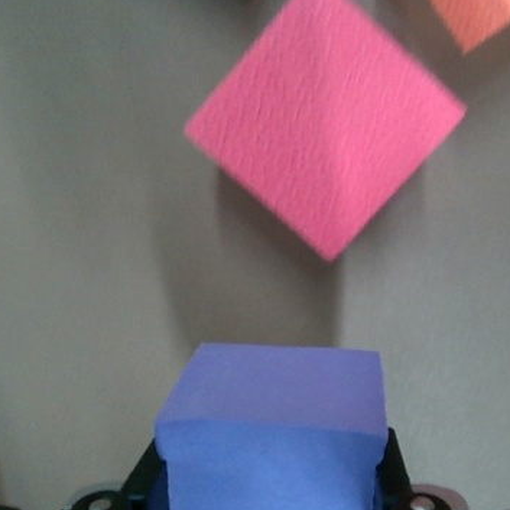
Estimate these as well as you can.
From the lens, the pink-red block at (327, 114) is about 0.164 meters away.
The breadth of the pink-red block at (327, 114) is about 0.059 meters.
